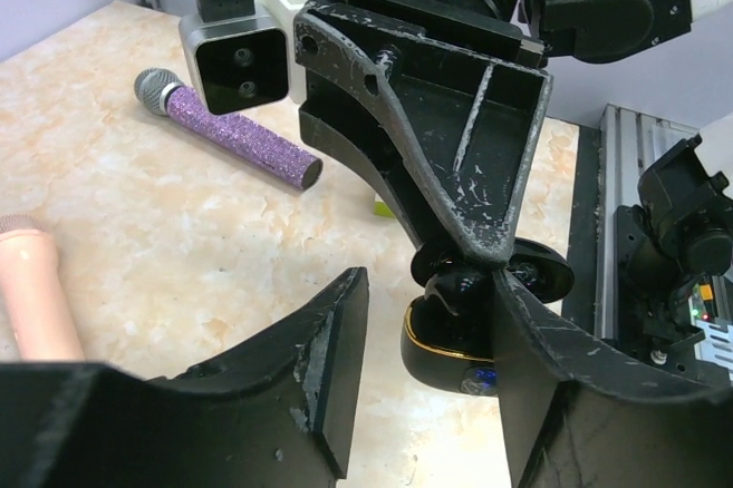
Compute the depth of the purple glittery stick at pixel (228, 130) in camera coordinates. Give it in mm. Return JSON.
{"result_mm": 506}
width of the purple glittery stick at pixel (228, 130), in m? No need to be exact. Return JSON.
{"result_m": 0.04}
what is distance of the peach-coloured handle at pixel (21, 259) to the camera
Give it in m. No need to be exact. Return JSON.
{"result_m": 0.36}
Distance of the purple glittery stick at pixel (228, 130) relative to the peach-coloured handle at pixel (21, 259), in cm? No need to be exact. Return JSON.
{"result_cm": 21}
